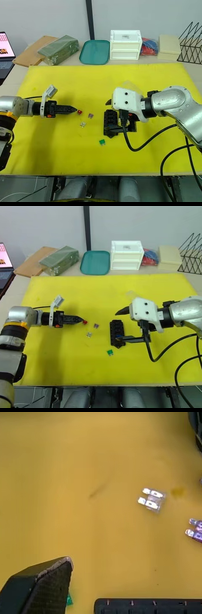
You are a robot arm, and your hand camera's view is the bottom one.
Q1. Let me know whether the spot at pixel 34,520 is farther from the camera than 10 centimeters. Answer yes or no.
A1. yes

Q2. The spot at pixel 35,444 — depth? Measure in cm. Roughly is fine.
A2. 24 centimeters

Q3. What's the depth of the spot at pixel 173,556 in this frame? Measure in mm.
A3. 201 millimeters

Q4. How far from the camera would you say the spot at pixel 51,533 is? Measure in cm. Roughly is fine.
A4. 20 centimeters

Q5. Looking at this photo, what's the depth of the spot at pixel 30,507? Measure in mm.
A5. 213 millimeters

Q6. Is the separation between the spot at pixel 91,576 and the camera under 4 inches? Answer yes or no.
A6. no

